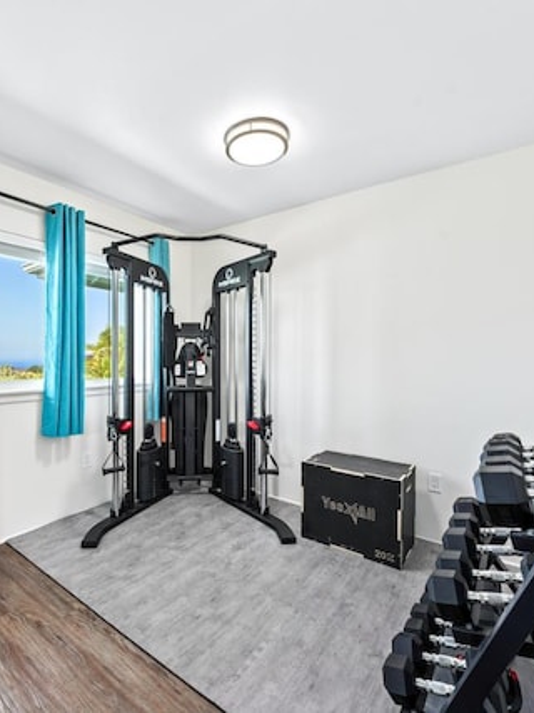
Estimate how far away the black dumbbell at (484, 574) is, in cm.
103.2
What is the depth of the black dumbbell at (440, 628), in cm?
104.7
